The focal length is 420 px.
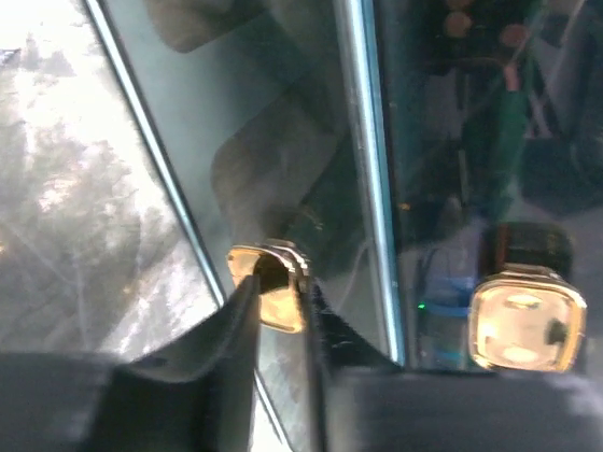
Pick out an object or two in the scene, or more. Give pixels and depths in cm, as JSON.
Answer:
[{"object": "box wall", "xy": [431, 136], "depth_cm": 10.3}]

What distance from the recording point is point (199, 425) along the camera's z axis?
0.233 ft

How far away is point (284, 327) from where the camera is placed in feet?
0.490

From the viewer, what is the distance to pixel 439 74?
94 millimetres

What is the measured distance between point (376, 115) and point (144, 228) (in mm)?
93

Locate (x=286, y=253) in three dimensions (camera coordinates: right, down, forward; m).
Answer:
(-0.005, 0.009, 0.139)

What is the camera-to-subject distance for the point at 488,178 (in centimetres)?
10.4

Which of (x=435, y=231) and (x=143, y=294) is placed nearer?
(x=435, y=231)

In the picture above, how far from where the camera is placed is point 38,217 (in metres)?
0.116

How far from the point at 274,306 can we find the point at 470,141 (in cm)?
8.3

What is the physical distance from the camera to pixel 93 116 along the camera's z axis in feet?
0.424

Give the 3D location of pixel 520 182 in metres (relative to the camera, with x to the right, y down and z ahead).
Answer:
(0.053, -0.011, 0.102)

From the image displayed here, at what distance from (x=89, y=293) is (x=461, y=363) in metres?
0.129

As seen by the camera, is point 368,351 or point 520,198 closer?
point 368,351

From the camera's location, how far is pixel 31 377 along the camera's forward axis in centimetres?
3.3

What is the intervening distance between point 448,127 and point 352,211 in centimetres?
3.8

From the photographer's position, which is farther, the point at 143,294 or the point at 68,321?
the point at 143,294

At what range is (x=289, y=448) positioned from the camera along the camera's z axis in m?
0.274
